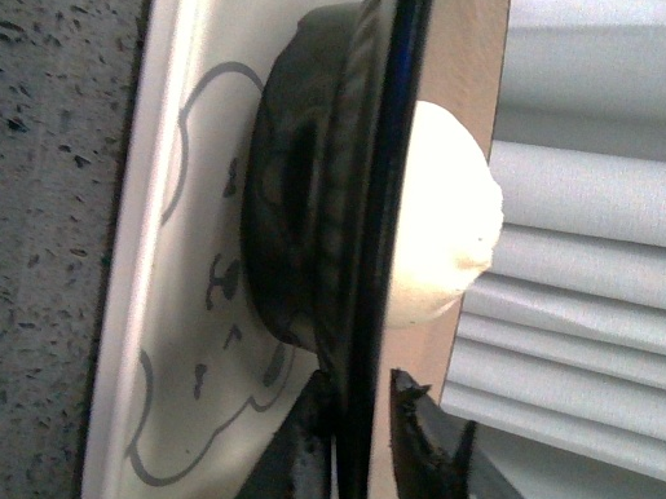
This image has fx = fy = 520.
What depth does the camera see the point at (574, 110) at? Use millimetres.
371
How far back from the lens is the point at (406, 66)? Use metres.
0.069
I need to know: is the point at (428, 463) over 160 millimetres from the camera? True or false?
false
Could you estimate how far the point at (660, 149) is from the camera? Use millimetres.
354
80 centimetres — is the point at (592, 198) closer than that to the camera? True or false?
true
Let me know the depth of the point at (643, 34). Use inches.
12.9
